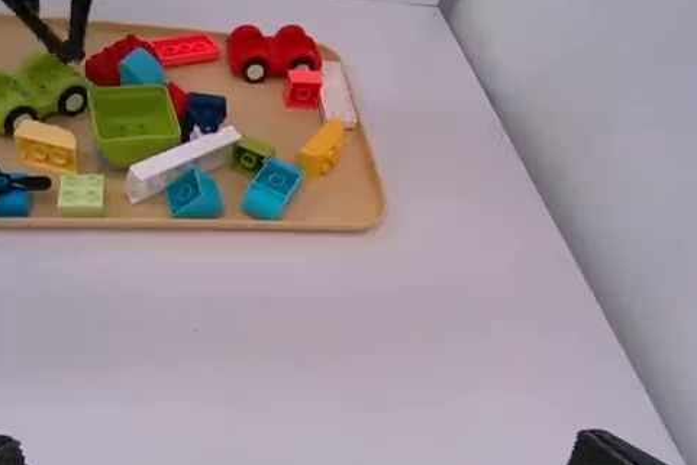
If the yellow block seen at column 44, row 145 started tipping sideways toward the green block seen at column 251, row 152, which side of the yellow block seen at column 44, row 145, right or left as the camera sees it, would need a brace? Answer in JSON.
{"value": "right"}
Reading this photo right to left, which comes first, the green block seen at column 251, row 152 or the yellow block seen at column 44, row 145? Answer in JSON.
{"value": "the green block"}
